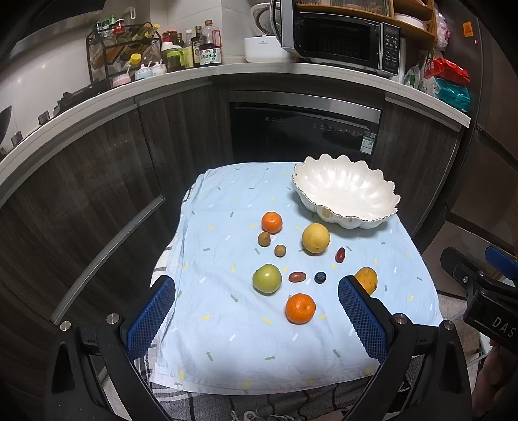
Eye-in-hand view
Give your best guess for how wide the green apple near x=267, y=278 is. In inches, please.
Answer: ~1.9 in
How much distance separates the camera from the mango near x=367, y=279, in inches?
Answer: ~11.4 in
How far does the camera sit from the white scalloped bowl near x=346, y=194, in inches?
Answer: ~19.9 in
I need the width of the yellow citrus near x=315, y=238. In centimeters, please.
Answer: ~5.4 cm
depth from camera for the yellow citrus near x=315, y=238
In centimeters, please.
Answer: ~35.3 cm
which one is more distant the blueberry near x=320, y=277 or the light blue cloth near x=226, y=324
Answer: the blueberry
